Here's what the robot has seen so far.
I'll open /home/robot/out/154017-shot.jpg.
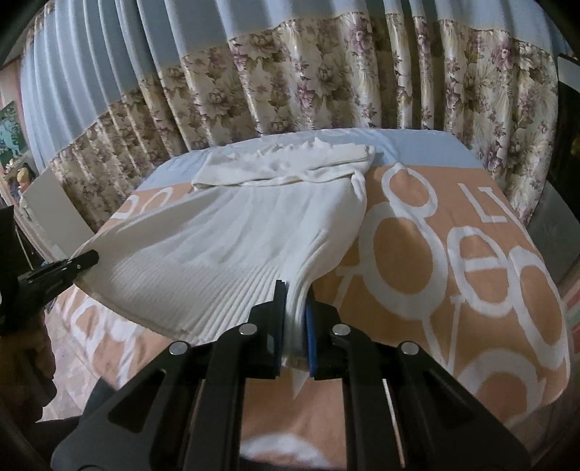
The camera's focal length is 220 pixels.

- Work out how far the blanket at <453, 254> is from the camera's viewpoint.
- 23.4 cm
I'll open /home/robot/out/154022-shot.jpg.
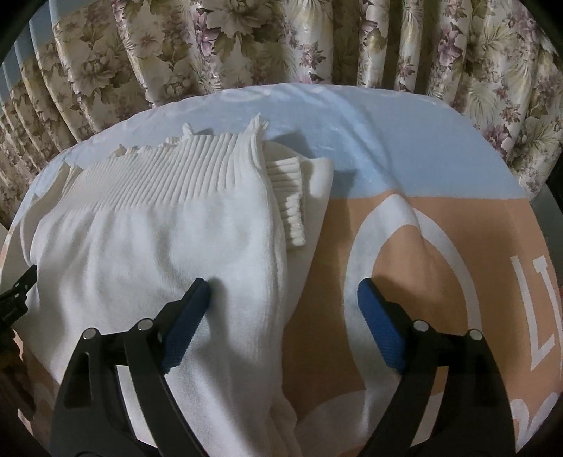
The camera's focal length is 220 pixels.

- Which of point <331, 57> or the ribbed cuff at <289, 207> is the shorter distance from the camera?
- the ribbed cuff at <289, 207>
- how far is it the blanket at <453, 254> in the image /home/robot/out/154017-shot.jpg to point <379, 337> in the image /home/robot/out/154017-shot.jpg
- 15.2 cm
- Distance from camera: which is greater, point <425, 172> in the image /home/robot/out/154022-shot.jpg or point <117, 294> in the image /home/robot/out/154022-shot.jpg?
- point <425, 172> in the image /home/robot/out/154022-shot.jpg
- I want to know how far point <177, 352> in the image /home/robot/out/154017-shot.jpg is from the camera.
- 6.2 cm
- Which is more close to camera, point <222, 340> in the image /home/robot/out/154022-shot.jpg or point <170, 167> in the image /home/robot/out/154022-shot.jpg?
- point <222, 340> in the image /home/robot/out/154022-shot.jpg
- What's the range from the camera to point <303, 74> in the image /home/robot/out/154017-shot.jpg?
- 60.7 cm
